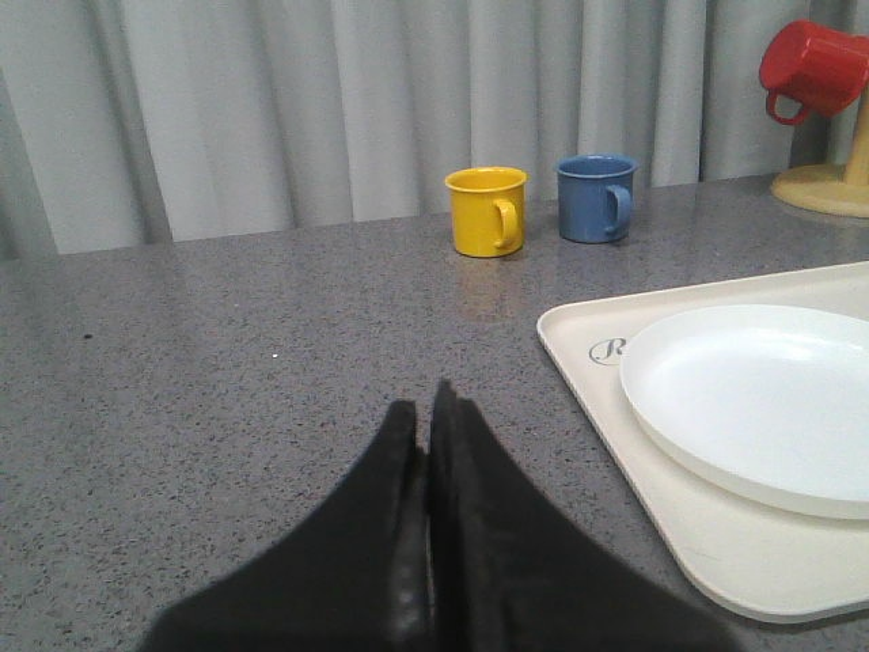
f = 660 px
Prompt: An arrow in the image starts at the red mug at (816, 64) and ends at the yellow mug at (486, 196). Ignoring vertical movement, which way does it point, right or left?
[A] right [B] left
Response: [B]

Prompt: If the yellow mug at (486, 196) started tipping sideways toward the red mug at (816, 64), which side of the yellow mug at (486, 196), left or right as the camera sees it, would need a brace?
[A] left [B] right
Response: [B]

Prompt: If the arm reached for the image centre instead of the tray at (774, 564), which way would it be off from the tray at (774, 564), left or right?
[A] left [B] right
Response: [A]

